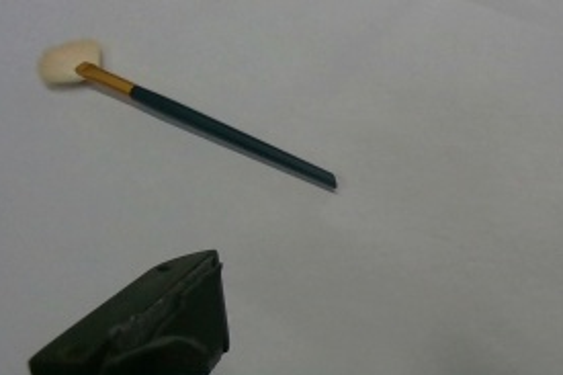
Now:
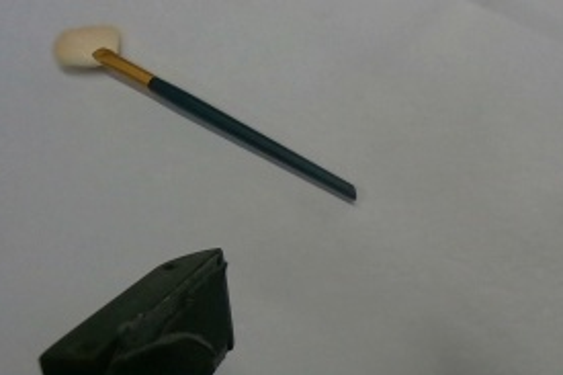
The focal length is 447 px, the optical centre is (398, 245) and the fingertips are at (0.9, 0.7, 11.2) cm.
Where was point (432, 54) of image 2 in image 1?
[409, 46]
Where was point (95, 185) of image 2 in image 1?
[83, 193]
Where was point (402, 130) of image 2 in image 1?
[381, 119]
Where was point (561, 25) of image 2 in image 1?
[538, 11]
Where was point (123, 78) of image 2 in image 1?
[107, 90]
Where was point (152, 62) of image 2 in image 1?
[133, 72]
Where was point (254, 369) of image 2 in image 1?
[254, 373]
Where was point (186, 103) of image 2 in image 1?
[168, 108]
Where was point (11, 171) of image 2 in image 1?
[1, 184]
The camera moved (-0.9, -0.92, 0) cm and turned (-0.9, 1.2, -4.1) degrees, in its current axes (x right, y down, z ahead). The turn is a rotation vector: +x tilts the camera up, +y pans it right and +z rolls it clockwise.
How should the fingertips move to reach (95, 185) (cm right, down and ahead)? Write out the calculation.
In image 1: (83, 193)
Lens distortion: small
Corrected for the turn = (83, 193) rotated by (0.9, -1.2, 4.1) degrees = (73, 162)
Parallax in y = 162 - 185 = -23 px
Pixels from centre = 162 - 245 = -83 px
Depth = (focal length * move down - pixels from centre * move ahead) / parallax = (447 * (-0.92) - (-83) * 0) / (-23) = (-411.24 - 0) / (-23) = -411.24 / (-23) = 17.9 cm
Right of the camera ≈ -12.3 cm
Down from the camera ≈ -2.4 cm
Offset = (right, down, depth) - fingertips = (-12.3, -2.4, 17.9) - (0.9, 0.7, 11.2) = (-13.2, -3.1, 6.7) cm
Between the fingers? no
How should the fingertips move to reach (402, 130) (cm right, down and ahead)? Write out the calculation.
In image 1: (381, 119)
Lens distortion: small
Corrected for the turn = (381, 119) rotated by (0.9, -1.2, 4.1) degrees = (381, 110)
Parallax in x = 381 - 402 = -21 px
Pixels from centre = 381 - 398 = -17 px
Depth = (focal length * move right - pixels from centre * move ahead) / parallax = (447 * (-0.9) - (-17) * 0) / (-21) = (-402.3 - 0) / (-21) = -402.3 / (-21) = 19.2 cm
Right of the camera = (x - centre x) * depth / focal length = (402 - 398) * 19.2 / 447 = 0.2 cm
Down from the camera = (y - centre y) * depth / focal length = (130 - 245) * 19.2 / 447 = -4.9 cm
Offset = (right, down, depth) - fingertips = (0.2, -4.9, 19.2) - (0.9, 0.7, 11.2) = (-0.7, -5.6, 8.0) cm
Between the fingers? no
